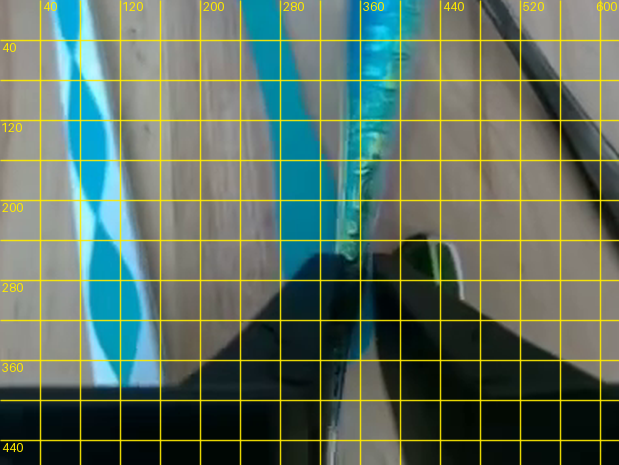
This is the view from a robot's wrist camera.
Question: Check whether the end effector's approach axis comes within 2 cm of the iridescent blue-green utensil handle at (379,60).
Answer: no

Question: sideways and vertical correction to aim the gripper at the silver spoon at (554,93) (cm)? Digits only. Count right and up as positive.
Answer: 4.5, 3.4

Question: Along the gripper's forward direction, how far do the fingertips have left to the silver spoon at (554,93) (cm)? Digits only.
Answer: 1.7

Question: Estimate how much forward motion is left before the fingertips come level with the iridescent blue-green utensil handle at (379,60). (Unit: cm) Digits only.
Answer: 2.0

